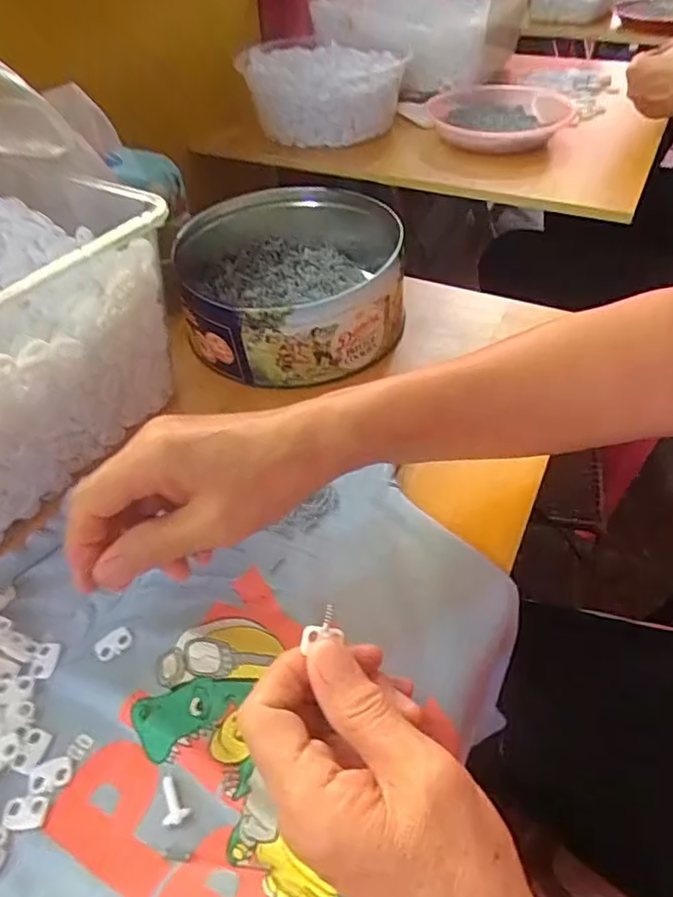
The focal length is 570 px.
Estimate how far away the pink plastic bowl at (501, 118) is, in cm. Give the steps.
Endpoints: (429, 117), (574, 117)
Physical span: about 20.3 cm
Span in the image = 574 - 429 = 145 px
Depth = focal length * physical span / span in the image = 570 * 20.3 / 145 = 79.8 cm
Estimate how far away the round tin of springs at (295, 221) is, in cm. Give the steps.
Endpoints: (178, 285), (402, 285)
Physical span: about 19.4 cm
Span in the image = 402 - 178 = 224 px
Depth = focal length * physical span / span in the image = 570 * 19.4 / 224 = 49.4 cm
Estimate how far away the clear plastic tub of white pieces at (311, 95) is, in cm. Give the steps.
Endpoints: (235, 63), (406, 63)
Physical span: about 25.2 cm
Span in the image = 406 - 235 = 171 px
Depth = focal length * physical span / span in the image = 570 * 25.2 / 171 = 84.0 cm
